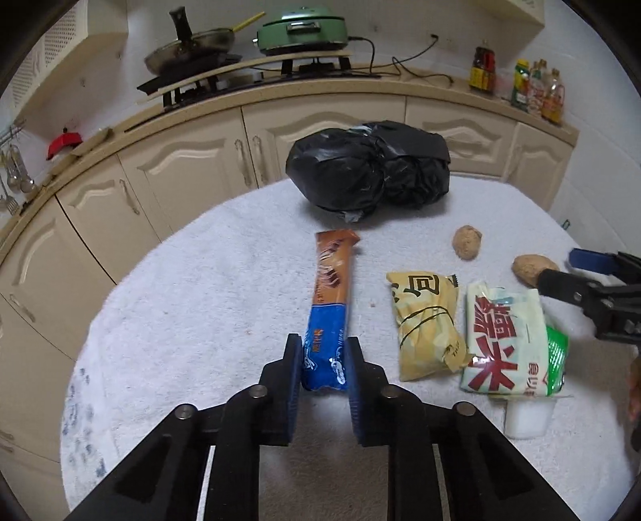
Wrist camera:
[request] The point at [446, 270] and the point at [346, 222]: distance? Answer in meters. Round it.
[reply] 0.09
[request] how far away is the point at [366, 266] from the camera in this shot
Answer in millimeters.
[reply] 172
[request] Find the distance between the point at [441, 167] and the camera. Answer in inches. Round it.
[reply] 7
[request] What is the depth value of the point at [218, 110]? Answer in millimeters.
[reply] 465
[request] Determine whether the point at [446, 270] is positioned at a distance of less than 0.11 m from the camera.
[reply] no
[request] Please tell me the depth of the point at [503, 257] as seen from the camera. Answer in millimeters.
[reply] 166
